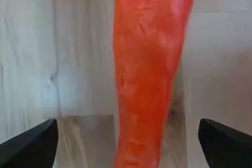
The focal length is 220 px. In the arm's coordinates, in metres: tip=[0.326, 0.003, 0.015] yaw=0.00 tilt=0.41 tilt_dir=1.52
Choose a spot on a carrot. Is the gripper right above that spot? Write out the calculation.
Carrot: at (150, 84)
Where the gripper would land: (128, 130)
Gap right in the image ≈ 0.009 m
Gap up in the image ≈ 0.022 m
Image right, in the arm's axes = (cos(yaw), sin(yaw)) = (cos(0.00), sin(0.00)) = (1.000, 0.000)
Image up, in the arm's axes = (-sin(yaw), cos(yaw)) = (0.000, 1.000)
Move = gap right × image right + gap up × image up = 0.009 × (1.000, 0.000) + 0.022 × (0.000, 1.000) = (0.009, 0.022) m
New position = tip + move = (0.326, 0.003) + (0.009, 0.022) = (0.335, 0.025) m
Distance to move = √(0.009² + 0.022²) = 0.024 m
Lined up (within 0.02 m)? 0.024 ≥ 0.02, so no
